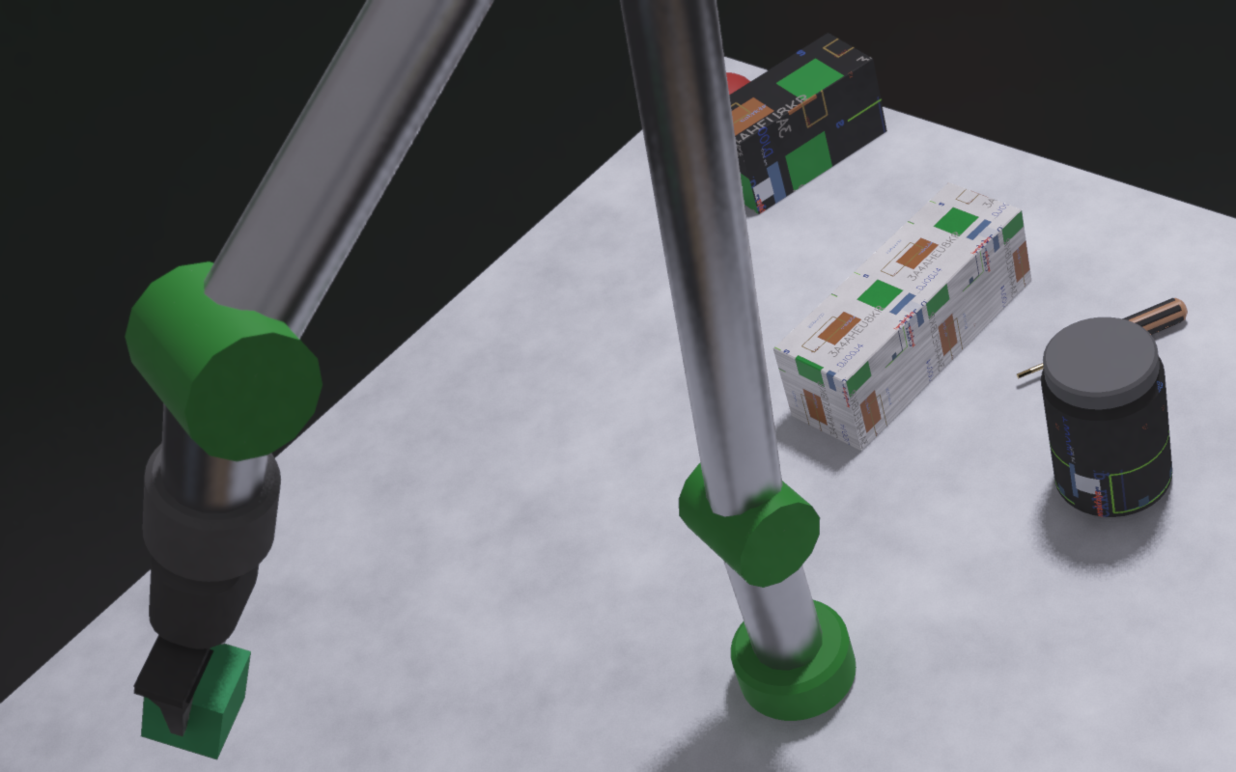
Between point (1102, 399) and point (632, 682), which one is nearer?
point (1102, 399)

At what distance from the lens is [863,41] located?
8.799ft

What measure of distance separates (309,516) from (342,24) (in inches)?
71.29

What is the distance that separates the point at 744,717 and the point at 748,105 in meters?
0.531

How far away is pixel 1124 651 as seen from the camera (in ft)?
3.761

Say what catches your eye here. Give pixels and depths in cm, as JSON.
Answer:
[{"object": "box", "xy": [803, 119], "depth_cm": 149.3}]

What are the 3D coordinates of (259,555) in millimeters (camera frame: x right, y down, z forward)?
(-154, 73, 816)

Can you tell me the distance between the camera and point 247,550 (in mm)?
805

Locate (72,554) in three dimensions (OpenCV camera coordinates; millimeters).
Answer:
(-672, 208, 2350)

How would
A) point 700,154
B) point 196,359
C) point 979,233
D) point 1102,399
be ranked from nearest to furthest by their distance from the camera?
point 196,359, point 700,154, point 1102,399, point 979,233

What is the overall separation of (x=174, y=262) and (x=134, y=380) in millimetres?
238

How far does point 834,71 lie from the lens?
150.1 cm

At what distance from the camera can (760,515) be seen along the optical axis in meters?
1.051

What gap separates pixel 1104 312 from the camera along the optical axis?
134.8 cm

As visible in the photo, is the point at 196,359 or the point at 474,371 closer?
the point at 196,359

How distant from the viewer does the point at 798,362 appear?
1.294 m

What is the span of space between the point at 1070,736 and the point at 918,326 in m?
0.316

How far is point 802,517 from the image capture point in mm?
1068
